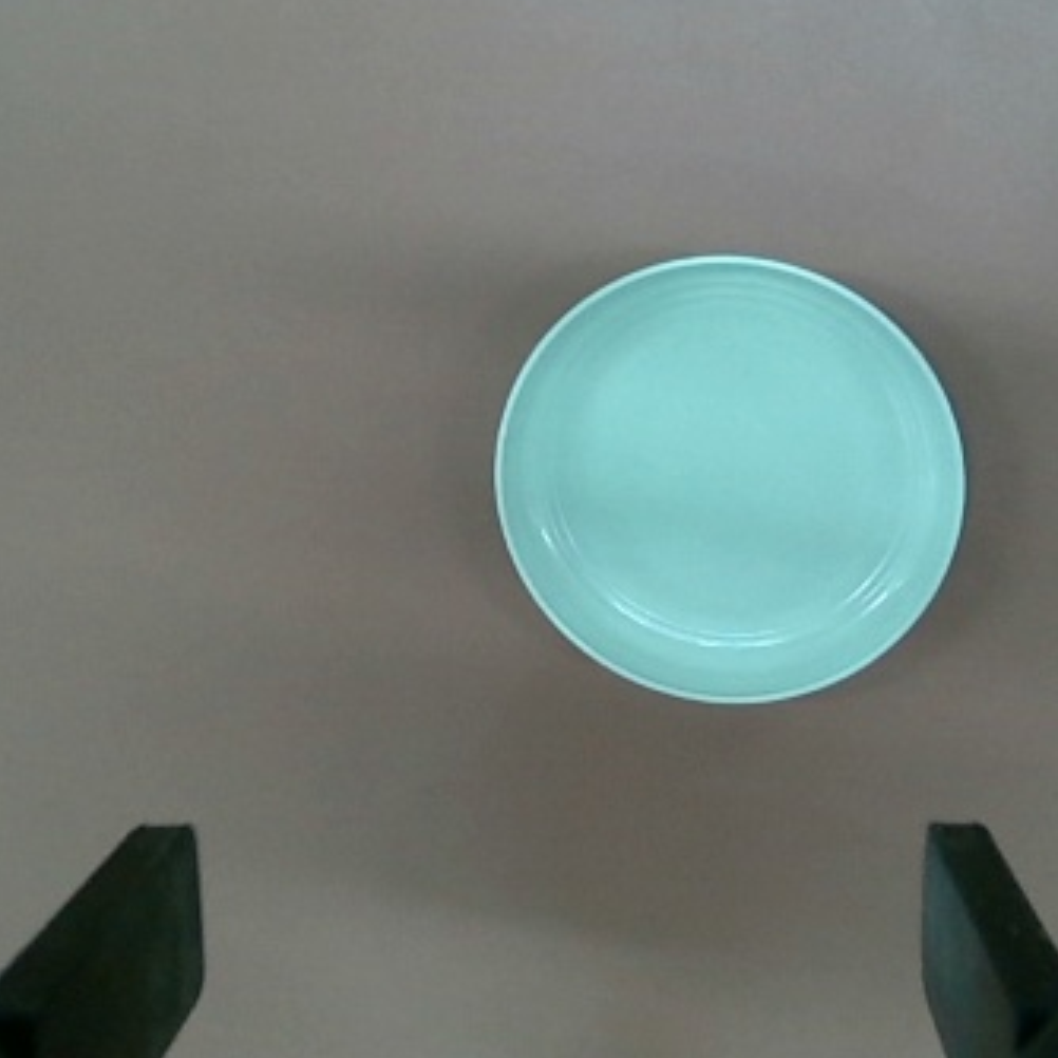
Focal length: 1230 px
The green plate is roughly 0.197 metres across.
